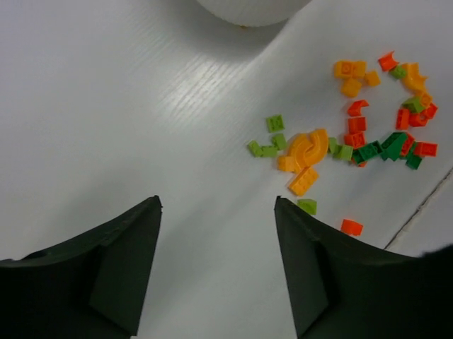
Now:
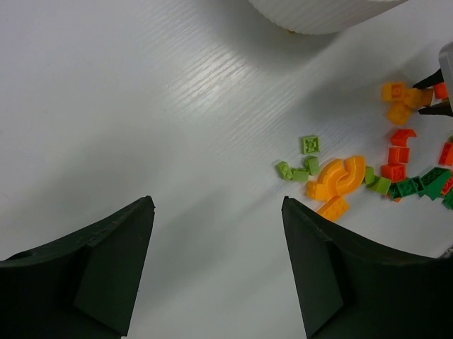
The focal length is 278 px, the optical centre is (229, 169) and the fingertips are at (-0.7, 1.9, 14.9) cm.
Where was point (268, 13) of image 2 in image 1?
[218, 12]
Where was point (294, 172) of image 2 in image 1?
[263, 149]
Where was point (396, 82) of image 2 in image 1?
[345, 60]
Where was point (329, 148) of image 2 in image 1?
[293, 124]
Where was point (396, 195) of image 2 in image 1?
[360, 160]
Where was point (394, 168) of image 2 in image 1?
[354, 136]
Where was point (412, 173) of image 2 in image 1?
[371, 138]
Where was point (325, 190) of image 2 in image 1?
[294, 162]
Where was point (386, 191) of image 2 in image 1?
[350, 156]
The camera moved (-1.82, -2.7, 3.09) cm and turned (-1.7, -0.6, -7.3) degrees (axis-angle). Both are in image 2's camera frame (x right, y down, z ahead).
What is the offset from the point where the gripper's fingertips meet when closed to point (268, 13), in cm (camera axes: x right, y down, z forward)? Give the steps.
In image 1: (218, 12)
Lens distortion: small
Corrected for the turn = (218, 12) rotated by (1.7, 0.6, 7.3) degrees = (242, 1)
Parallax in x = 242 - 268 = -26 px
Pixels from centre = 242 - 229 = 13 px
Depth = (focal length × move right - pixels from centre × move ahead) / parallax = (278 × (-1.82) - 13 × 3.09) / (-26) = (-505.96 - 40.17) / (-26) = -546.13 / (-26) = 21.0 cm
Right of the camera = (x - centre x) × depth / focal length = (268 - 229) × 21.0 / 278 = 2.9 cm
Down from the camera = (y - centre y) × depth / focal length = (13 - 169) × 21.0 / 278 = -11.8 cm
Offset = (right, down, depth) - fingertips = (2.9, -11.8, 21.0) - (-0.7, 1.9, 14.9) = (3.6, -13.7, 6.1) cm
Would the fingertips close on that exact spot? no
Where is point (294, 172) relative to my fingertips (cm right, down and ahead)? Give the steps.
In image 1: (263, 149)
Lens distortion: small
Corrected for the turn = (263, 149) rotated by (1.7, 0.6, 7.3) degrees = (269, 145)
Parallax in y = 145 - 172 = -27 px
Pixels from centre = 145 - 169 = -24 px
Depth = (focal length × move down - pixels from centre × move ahead) / parallax = (278 × (-2.7) - (-24) × 3.09) / (-27) = (-750.6 - (-74.16)) / (-27) = -676.44 / (-27) = 25.1 cm
Right of the camera = (x - centre x) × depth / focal length = (294 - 229) × 25.1 / 278 = 5.9 cm
Down from the camera = (y - centre y) × depth / focal length = (172 - 169) × 25.1 / 278 = 0.3 cm
Offset = (right, down, depth) - fingertips = (5.9, 0.3, 25.1) - (-0.7, 1.9, 14.9) = (6.6, -1.6, 10.2) cm
Would the fingertips close on that exact spot? no
